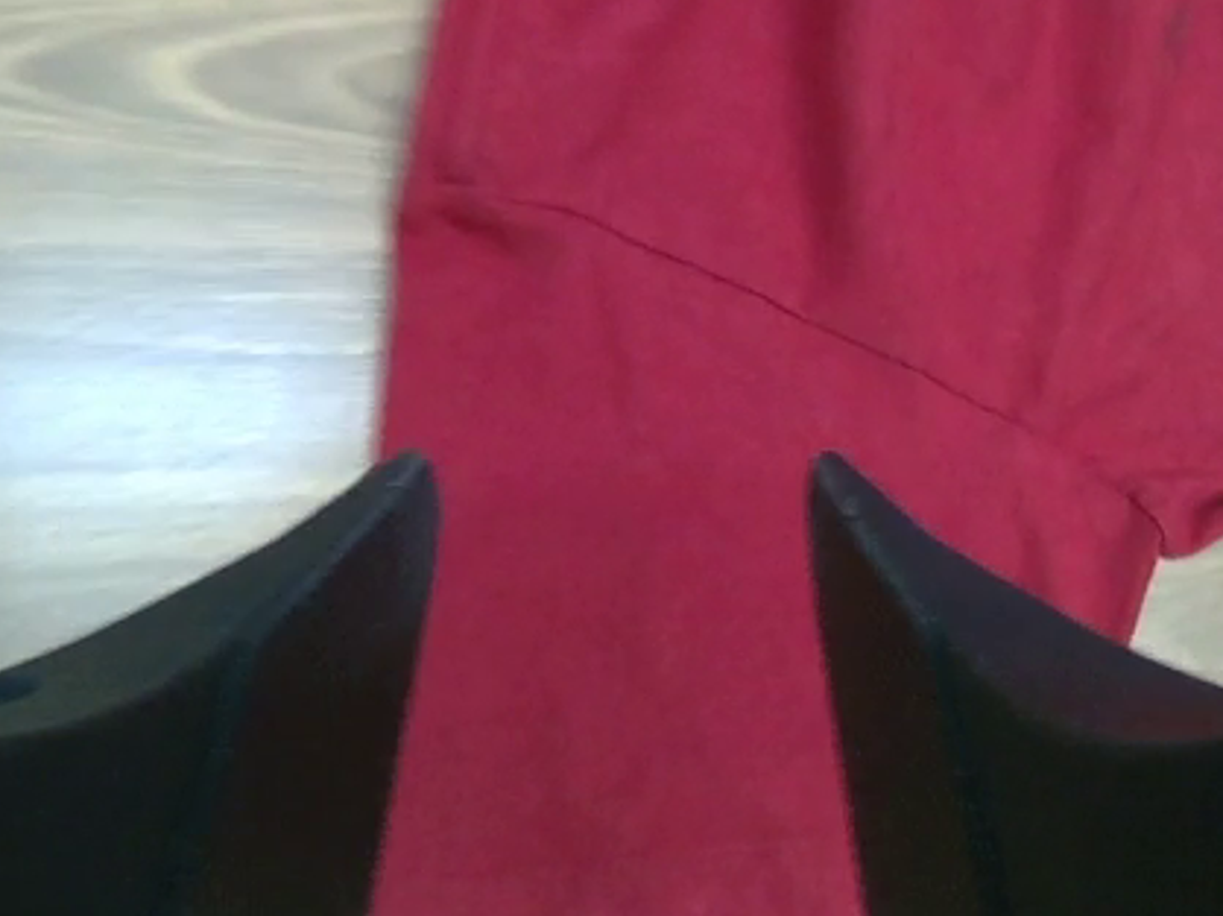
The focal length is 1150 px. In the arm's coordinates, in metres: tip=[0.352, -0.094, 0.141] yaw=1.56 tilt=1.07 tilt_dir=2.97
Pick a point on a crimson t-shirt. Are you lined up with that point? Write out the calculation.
Crimson t-shirt: pixel (1010, 68)
Going straight down, the gripper lands at: (485, 499)
Offset right in the picture ≈ 0.140 m
Offset up in the picture ≈ 0.118 m
Picture right, in the arm's axes = (cos(yaw), sin(yaw)) = (cos(1.56), sin(1.56)) = (0.011, 1.000)
Picture up, in the arm's axes = (-sin(yaw), cos(yaw)) = (-1.000, 0.011)
Move = offset right × picture right + offset up × picture up = 0.140 × (0.011, 1.000) + 0.118 × (-1.000, 0.011) = (-0.116, 0.141) m
New position = tip + move = (0.352, -0.094) + (-0.116, 0.141) = (0.236, 0.047) m
Length of the move = √((-0.116)² + 0.141²) = 0.183 m
Lined up (within 0.02 m)? 0.183 ≥ 0.02, so no
